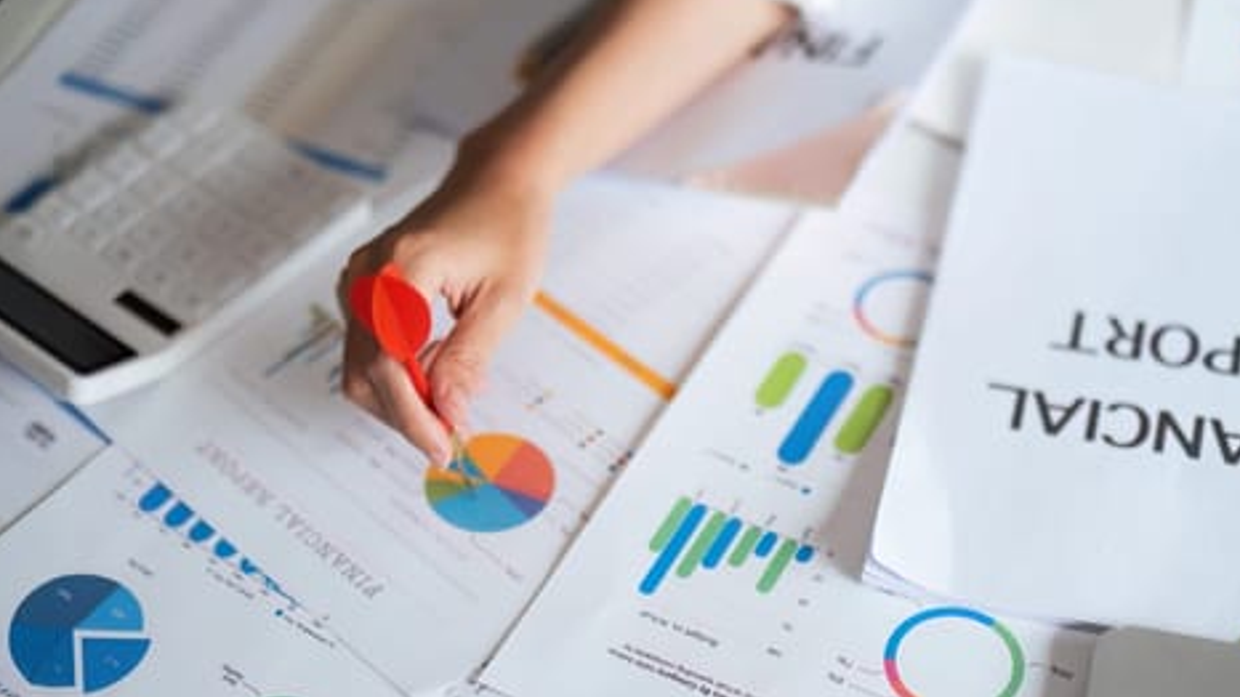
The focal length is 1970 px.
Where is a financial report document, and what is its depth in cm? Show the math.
Position in the image: (520, 429)
Opposite edges: (248, 536), (791, 216)
Span in the image = sqrt((791 - 248)^2 + (536 - 216)^2) = 630 px
Physical span: about 25.2 cm
Distance = focal length * physical span / span in the image = 1970 * 25.2 / 630 = 78.8 cm
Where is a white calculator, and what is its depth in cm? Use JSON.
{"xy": [147, 251], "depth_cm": 83.9}
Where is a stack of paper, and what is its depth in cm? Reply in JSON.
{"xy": [1193, 371], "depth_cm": 78.6}
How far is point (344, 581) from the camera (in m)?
0.74
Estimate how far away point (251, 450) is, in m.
0.79
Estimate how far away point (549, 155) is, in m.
0.84
